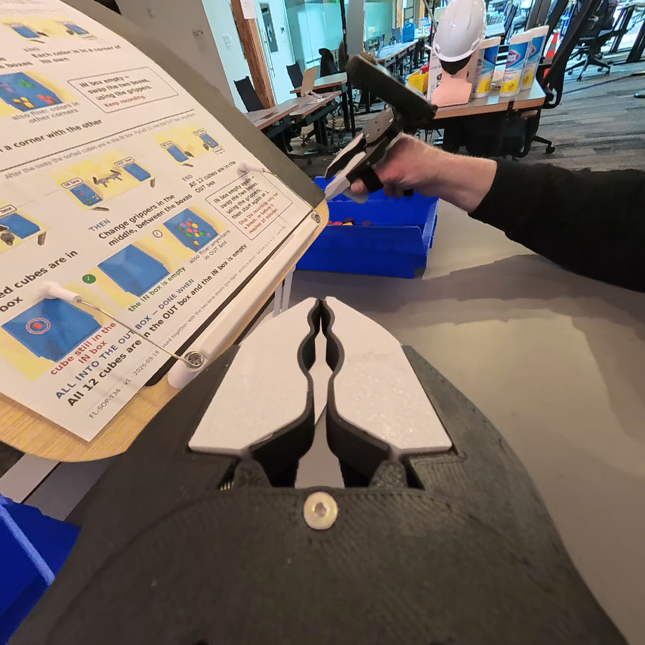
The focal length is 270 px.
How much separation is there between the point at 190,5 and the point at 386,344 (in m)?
7.725

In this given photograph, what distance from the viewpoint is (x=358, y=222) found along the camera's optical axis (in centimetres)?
60.4

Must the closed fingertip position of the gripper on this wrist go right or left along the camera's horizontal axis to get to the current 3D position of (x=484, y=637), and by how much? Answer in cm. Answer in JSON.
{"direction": "right", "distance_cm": 2.2}

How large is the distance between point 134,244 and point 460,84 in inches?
71.20

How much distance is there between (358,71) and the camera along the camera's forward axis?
1.077 feet

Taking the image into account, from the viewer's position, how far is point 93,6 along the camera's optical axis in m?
0.276

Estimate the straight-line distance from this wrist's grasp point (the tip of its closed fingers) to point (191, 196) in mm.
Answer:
177

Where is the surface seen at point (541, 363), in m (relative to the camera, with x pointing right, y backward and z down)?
(0.255, -0.315, 0.048)

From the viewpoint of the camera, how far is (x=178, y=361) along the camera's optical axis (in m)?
0.173

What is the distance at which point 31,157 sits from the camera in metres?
0.181

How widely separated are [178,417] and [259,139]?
0.337 m

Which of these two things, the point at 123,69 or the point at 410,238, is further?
the point at 410,238

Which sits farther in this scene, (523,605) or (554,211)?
(554,211)

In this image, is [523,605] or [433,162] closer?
[523,605]

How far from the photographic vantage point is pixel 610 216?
34.2 centimetres

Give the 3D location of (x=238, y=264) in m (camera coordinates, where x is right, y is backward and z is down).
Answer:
(-0.073, -0.237, -0.050)

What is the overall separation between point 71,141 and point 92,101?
0.051 meters

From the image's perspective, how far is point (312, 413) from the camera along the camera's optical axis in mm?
76

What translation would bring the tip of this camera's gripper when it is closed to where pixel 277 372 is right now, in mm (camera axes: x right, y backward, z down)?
(-14, 59, 26)

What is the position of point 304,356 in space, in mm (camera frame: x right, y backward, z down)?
(-6, -93, 12)

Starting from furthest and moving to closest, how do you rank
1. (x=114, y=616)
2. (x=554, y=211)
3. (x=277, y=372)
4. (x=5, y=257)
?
(x=554, y=211) > (x=5, y=257) > (x=277, y=372) > (x=114, y=616)

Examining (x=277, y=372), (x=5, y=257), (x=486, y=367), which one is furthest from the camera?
(x=486, y=367)

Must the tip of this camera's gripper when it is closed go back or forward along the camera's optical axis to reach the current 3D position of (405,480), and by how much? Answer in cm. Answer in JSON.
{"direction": "back", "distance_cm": 8.5}

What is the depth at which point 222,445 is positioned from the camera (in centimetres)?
6.4

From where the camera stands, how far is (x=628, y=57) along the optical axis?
4.139 m

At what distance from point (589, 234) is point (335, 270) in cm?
36.1

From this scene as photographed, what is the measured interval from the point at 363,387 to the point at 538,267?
1.597 feet
